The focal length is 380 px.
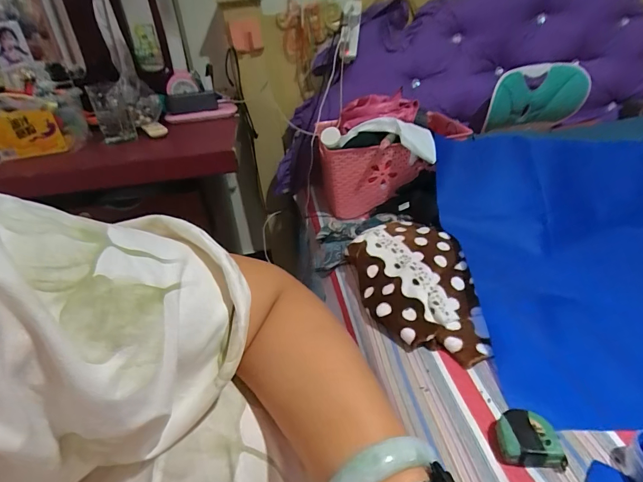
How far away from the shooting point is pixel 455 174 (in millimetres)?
944

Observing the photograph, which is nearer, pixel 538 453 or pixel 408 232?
pixel 538 453

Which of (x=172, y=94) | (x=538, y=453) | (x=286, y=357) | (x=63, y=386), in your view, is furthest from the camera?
(x=172, y=94)

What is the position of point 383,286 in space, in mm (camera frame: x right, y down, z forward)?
(120, 87, 728)

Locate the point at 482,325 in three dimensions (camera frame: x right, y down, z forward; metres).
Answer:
(0.280, 0.147, 0.654)

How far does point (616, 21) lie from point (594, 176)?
71.4 centimetres

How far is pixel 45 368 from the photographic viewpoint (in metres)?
0.161

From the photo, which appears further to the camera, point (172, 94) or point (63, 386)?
point (172, 94)

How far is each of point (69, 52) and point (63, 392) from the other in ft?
4.229

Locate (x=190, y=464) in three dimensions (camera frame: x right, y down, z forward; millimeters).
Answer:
(-78, 134, 224)

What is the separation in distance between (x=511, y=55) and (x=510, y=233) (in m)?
0.750

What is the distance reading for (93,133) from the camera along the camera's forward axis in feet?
3.335

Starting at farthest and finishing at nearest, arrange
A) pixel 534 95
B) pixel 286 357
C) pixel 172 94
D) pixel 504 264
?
pixel 534 95 > pixel 172 94 > pixel 504 264 > pixel 286 357

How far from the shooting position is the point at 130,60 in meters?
1.035

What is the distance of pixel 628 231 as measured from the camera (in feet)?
2.780

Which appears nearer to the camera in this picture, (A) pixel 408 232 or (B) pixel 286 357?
(B) pixel 286 357

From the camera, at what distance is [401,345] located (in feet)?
2.128

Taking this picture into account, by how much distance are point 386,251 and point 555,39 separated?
1046 mm

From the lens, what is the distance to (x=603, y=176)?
93.3cm

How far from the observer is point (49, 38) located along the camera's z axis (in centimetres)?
113.5

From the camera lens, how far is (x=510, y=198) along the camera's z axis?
89.7 cm

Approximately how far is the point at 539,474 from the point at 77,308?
0.536 m

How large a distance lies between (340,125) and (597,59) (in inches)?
37.12
